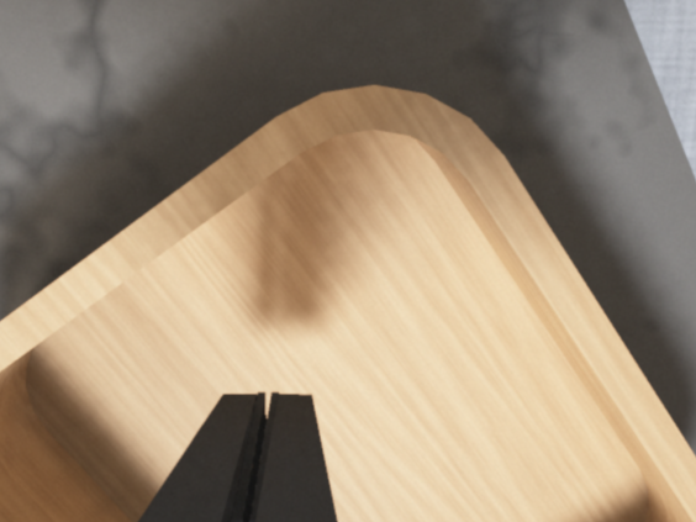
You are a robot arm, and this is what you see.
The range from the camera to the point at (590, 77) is 13.4cm.
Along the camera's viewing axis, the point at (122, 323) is 14.2cm out.
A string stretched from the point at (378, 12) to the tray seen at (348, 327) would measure 6.8cm.
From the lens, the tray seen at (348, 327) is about 14.4cm away.
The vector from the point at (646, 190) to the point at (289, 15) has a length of 8.7cm.
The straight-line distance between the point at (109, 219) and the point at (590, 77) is 10.9cm.
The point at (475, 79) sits 13.4cm from the camera.
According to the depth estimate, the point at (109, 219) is 13.9cm from the camera.
